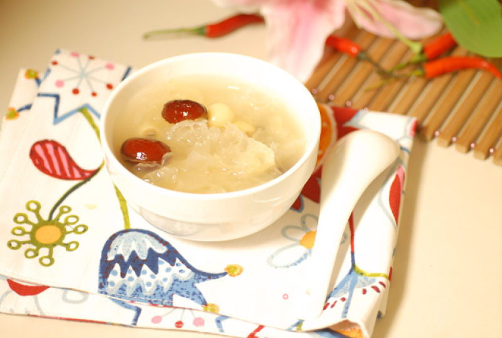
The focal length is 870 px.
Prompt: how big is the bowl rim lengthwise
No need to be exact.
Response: Around 105 mm, longest side.

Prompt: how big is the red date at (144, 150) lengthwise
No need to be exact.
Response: Around 24 mm, longest side.

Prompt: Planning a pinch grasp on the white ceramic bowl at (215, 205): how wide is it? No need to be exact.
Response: Somewhere near 104 mm.

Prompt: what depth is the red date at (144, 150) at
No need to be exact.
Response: Looks like 429 mm.

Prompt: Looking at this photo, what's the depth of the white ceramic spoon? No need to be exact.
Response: Depth: 462 mm.

